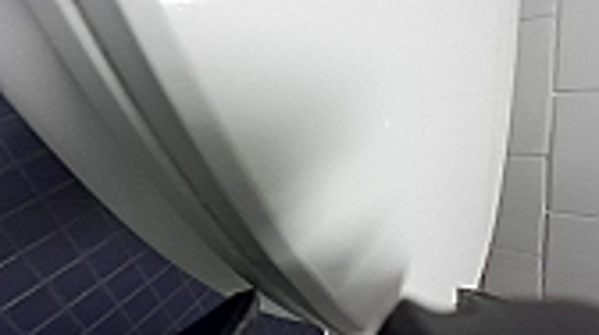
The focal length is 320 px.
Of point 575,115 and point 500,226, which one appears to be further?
point 500,226

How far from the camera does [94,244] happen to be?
18.60 inches

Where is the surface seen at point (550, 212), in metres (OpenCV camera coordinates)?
(0.332, 0.046, 0.412)

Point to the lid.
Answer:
[340, 133]

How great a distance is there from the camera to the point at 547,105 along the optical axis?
360mm

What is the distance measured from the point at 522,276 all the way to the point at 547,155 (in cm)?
20.4

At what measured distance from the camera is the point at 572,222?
401 mm

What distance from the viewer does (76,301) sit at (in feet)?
1.503

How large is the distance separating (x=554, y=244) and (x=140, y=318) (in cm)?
63.1

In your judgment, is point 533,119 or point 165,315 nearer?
point 533,119

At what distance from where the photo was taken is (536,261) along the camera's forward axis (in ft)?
1.492

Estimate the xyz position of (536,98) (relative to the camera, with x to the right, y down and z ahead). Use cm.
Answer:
(27.6, -9.0, 36.3)

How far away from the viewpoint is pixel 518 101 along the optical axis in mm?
376

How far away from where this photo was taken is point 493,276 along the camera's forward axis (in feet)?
1.678

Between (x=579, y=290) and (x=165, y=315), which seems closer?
(x=579, y=290)

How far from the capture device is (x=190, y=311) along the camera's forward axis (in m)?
0.598

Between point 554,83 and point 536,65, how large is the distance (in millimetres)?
27

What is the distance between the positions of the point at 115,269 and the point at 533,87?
0.617 m
